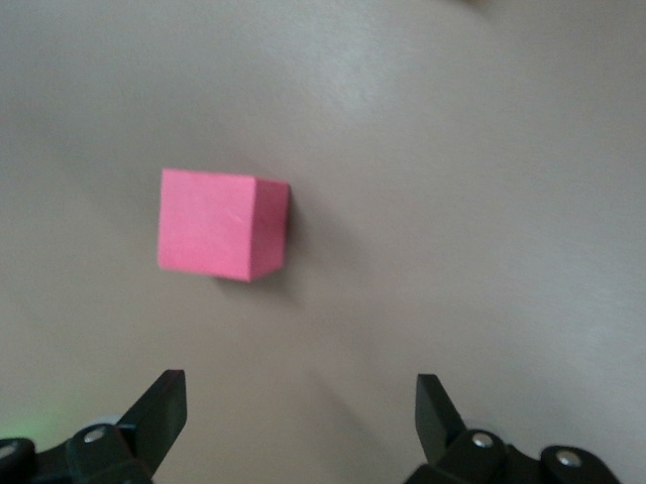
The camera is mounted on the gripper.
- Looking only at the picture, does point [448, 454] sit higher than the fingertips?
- No.
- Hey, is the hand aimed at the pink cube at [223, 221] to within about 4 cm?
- no
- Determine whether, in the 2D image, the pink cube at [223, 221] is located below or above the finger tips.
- In the 2D image, the pink cube at [223, 221] is above the finger tips.
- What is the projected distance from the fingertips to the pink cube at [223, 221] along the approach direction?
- 6.7 cm in the pointing direction.
